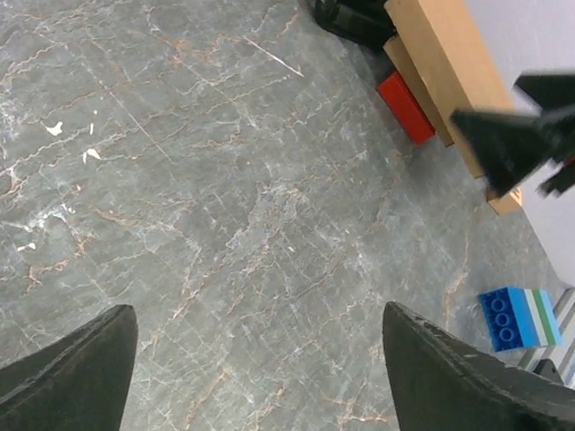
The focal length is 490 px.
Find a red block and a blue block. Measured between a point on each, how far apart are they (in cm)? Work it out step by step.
Red block: pixel (393, 88), depth ≈ 52.5 cm
Blue block: pixel (511, 307), depth ≈ 50.6 cm
Difference across the image ≈ 26.4 cm
Depth difference = 52.5 - 50.6 = 1.9 cm
Distance = √(difference across the image² + depth difference²) = √(26.4² + 1.9²) = 26.5 cm
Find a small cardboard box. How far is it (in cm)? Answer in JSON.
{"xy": [429, 12], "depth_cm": 46.9}
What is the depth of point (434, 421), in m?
0.10
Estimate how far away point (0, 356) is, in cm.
23.0
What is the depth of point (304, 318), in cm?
35.8
